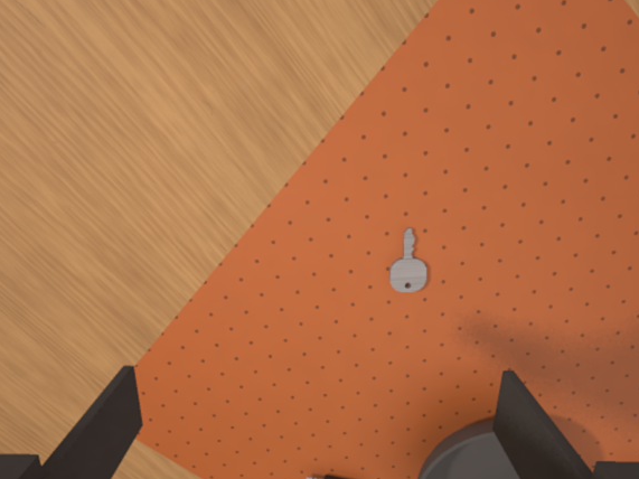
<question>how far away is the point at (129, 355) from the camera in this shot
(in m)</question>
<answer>about 0.252 metres</answer>
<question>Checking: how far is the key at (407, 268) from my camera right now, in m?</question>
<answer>about 0.227 metres</answer>
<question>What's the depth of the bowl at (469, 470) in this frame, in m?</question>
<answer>about 0.277 metres</answer>
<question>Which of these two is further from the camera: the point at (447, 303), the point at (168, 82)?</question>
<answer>the point at (447, 303)</answer>
